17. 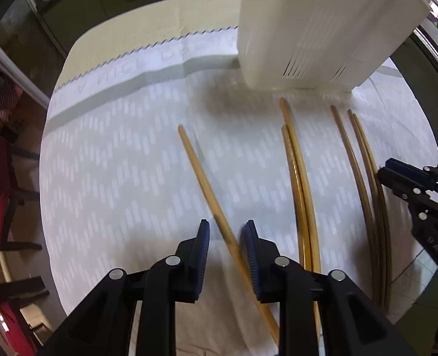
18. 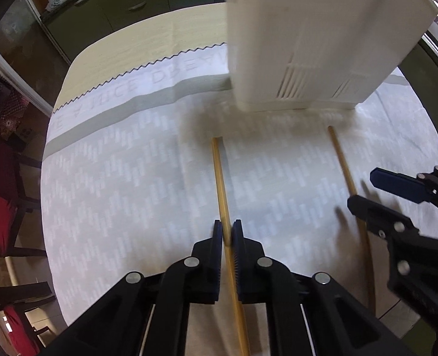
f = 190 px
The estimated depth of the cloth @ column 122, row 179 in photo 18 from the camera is 140 millimetres.
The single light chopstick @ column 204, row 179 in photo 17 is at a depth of 134 millimetres.
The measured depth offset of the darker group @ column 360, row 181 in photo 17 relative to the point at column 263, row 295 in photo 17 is 74 millimetres.
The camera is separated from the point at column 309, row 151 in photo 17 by 141 millimetres.
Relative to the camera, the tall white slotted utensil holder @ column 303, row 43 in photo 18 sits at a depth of 75 millimetres.
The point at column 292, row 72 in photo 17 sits 130 millimetres from the camera.
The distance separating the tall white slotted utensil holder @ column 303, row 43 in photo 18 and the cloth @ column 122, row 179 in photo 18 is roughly 161 millimetres.
